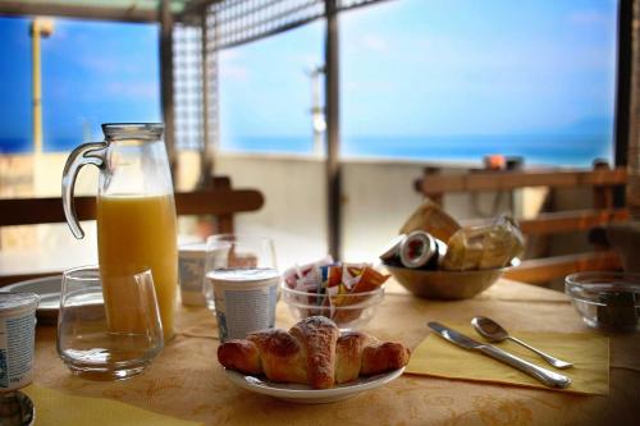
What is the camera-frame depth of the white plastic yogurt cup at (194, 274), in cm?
108.1
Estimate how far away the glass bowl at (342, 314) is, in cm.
89.7
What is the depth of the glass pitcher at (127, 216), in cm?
82.6
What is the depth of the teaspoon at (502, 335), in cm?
85.8
